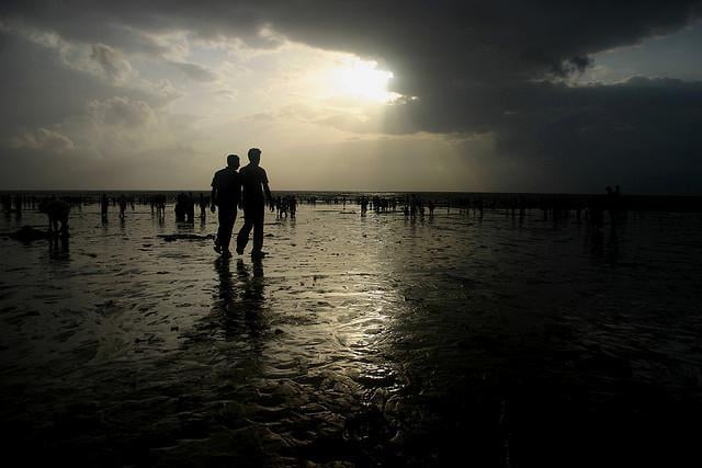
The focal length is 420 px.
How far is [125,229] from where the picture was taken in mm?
24656

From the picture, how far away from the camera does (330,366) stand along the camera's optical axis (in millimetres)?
3959

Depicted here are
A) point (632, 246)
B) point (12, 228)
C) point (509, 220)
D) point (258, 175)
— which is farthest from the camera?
point (509, 220)

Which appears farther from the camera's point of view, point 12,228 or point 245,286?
point 12,228

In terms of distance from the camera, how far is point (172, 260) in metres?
11.4

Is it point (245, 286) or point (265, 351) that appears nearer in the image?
point (265, 351)

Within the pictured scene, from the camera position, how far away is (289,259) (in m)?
11.9

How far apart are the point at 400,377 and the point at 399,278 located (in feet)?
17.8

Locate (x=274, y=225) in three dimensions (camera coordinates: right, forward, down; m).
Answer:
(-5.63, 30.69, -0.65)

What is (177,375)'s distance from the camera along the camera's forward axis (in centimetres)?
370

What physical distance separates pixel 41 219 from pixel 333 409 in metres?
41.0

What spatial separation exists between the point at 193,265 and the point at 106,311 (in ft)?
14.7

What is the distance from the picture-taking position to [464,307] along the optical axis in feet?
21.1

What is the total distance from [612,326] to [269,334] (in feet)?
14.8

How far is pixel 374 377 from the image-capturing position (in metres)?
3.71

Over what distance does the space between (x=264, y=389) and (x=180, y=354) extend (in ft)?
4.29

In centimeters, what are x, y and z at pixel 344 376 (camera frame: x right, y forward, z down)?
(-5, 372, 128)

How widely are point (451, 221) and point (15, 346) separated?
37.3m

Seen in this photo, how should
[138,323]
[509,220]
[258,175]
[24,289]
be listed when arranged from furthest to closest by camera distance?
1. [509,220]
2. [258,175]
3. [24,289]
4. [138,323]

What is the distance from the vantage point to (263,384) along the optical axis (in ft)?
11.6

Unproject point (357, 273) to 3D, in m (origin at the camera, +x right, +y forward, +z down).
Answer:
(0.14, 9.67, 0.92)

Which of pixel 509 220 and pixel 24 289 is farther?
pixel 509 220

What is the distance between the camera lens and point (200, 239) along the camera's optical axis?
1795cm
